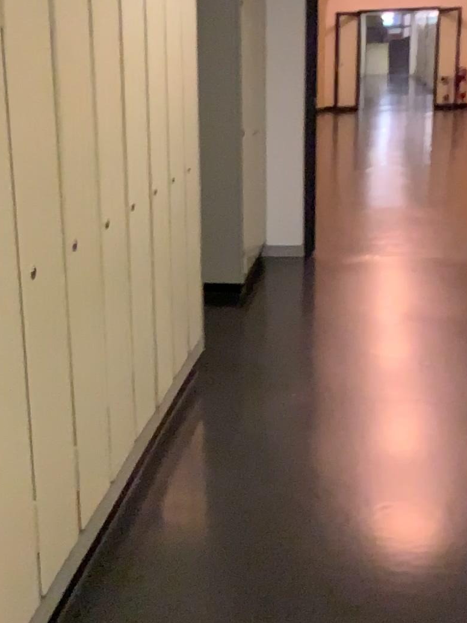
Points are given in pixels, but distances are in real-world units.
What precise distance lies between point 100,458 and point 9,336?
890mm

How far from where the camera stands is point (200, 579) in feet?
8.81

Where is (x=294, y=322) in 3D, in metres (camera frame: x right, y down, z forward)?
(0.32, 0.06, 4.98)

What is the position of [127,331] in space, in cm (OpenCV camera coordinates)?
(-33, 6, 299)

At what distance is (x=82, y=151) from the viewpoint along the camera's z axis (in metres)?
2.42

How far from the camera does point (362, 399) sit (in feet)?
13.1

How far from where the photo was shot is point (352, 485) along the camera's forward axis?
3261 millimetres

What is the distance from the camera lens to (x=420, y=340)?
4.67 metres

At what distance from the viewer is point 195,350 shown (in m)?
4.18

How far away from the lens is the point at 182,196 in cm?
373

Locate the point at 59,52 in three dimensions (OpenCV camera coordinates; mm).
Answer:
(-412, -616, 2228)

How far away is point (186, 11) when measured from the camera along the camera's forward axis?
3611mm

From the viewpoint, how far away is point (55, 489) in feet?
7.65
